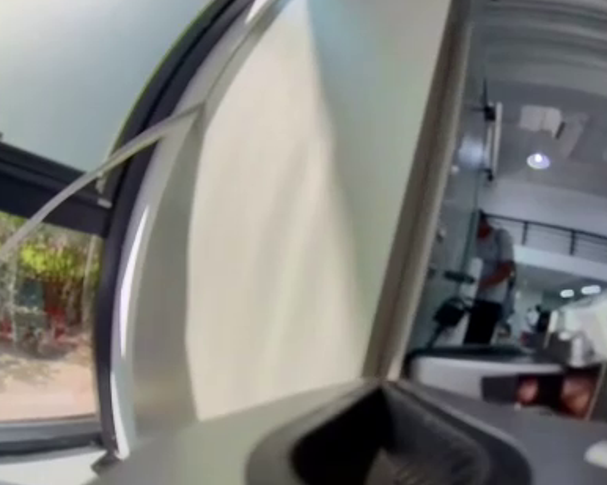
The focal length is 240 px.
- Determine whether the spot at 206,271 is positioned farther from the camera than the spot at 425,63.
- yes
- How far away does the pale flat panel @ 297,205 sit from the point where this was shot? Round it.
- approximately 19cm
- Could you estimate how far the spot at 397,71 is from the camera? Round it.
- approximately 16cm
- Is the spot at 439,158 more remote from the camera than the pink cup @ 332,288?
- not in view
